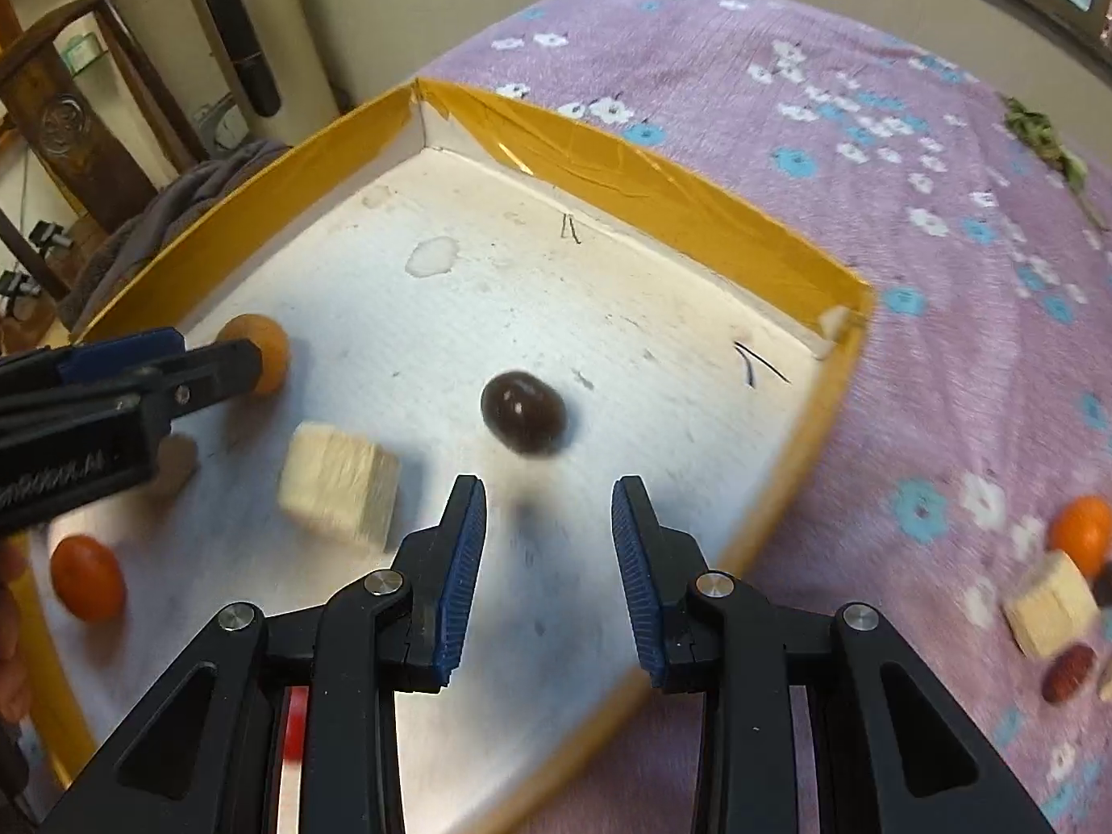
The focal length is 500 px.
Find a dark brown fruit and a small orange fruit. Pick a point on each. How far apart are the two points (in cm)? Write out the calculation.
Dark brown fruit: pixel (522, 410), depth ≈ 14.2 cm
Small orange fruit: pixel (263, 331), depth ≈ 15.7 cm
Gap in the image plane ≈ 9.8 cm
Depth gap = 15.7 − 14.2 = 1.5 cm
Straight-line distance = √(gap in the image plane² + depth gap²) = √(9.8² + 1.5²) = 9.9 cm
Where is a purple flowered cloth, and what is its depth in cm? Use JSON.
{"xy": [934, 509], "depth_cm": 12.4}
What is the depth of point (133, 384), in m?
0.093
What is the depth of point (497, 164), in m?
0.222
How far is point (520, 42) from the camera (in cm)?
31.7
